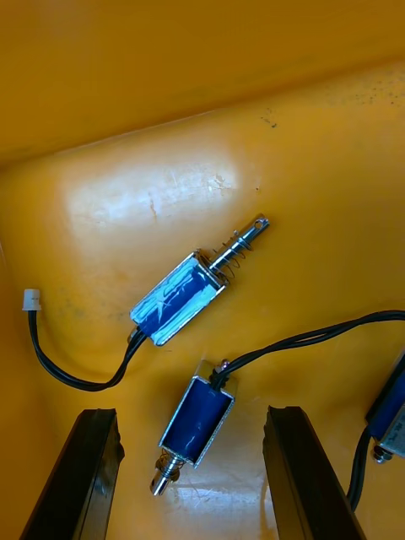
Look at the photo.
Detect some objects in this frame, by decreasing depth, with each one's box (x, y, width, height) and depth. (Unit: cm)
- blue solenoid: [150, 360, 87, 136]; 10.8 cm
- blue solenoid: [130, 214, 139, 132]; 10.3 cm
- blue solenoid: [365, 353, 40, 111]; 9.8 cm

